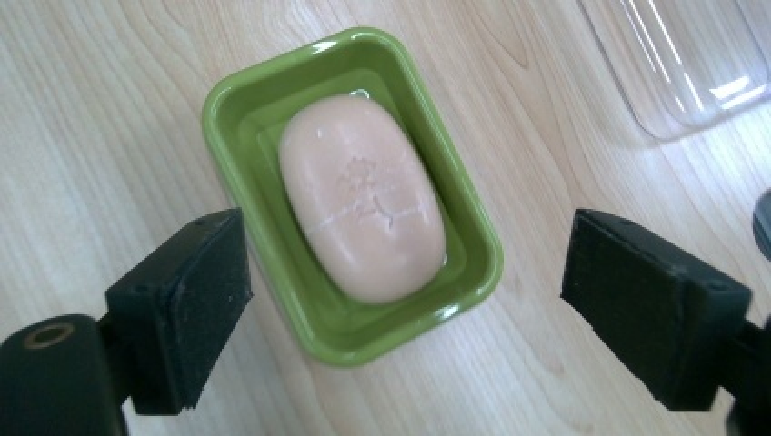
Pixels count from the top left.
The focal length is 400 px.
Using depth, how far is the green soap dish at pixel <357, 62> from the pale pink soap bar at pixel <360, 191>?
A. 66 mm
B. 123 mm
A. 66 mm
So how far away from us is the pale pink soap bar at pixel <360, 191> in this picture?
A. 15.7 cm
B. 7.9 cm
A. 15.7 cm
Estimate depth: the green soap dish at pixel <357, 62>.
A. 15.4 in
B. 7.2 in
B. 7.2 in
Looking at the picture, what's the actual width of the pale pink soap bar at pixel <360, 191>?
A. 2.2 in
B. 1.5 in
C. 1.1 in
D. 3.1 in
A. 2.2 in
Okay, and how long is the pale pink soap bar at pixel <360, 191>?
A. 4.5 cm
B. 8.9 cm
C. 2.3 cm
B. 8.9 cm
